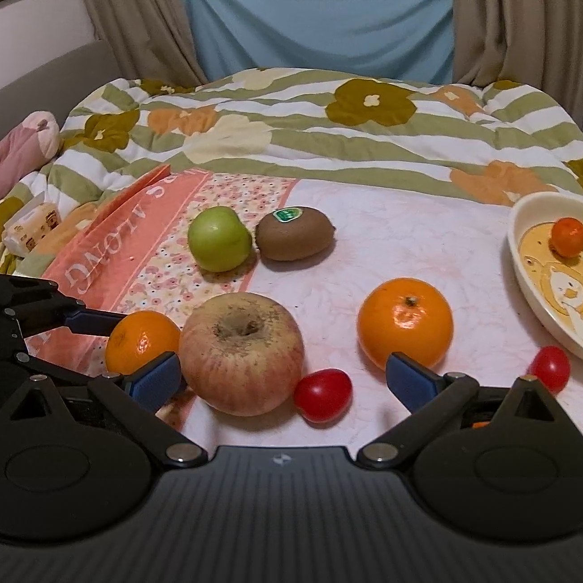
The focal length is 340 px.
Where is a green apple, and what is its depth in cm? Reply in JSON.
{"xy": [219, 241], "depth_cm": 25.3}
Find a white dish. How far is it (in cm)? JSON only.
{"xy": [543, 207], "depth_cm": 24.9}
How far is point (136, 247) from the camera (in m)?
0.316
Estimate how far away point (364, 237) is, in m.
0.285
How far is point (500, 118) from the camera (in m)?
0.808
